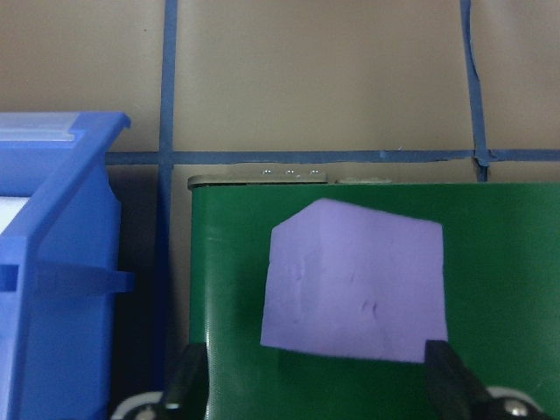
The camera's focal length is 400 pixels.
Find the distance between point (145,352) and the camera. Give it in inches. 10.9
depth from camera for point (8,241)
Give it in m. 0.153
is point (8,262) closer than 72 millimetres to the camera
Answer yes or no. No
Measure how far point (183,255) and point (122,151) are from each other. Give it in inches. 3.6
